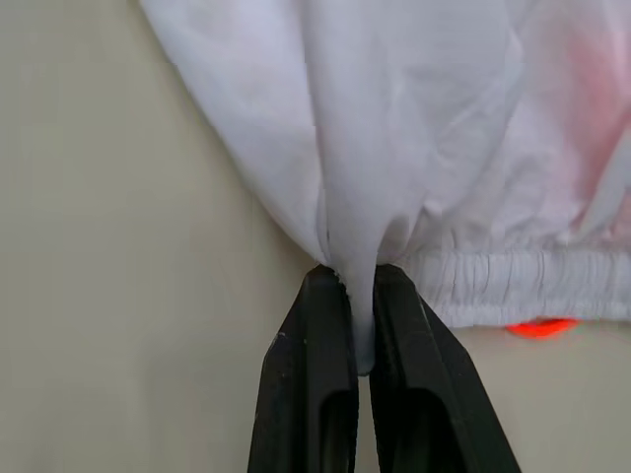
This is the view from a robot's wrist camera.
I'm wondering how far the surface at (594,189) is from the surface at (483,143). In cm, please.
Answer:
4 cm
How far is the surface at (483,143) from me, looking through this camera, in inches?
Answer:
4 in
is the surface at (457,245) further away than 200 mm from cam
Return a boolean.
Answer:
false
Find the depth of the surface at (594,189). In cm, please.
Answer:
10 cm
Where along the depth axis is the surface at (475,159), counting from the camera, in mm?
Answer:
90 mm
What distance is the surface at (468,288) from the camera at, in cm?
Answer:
10 cm
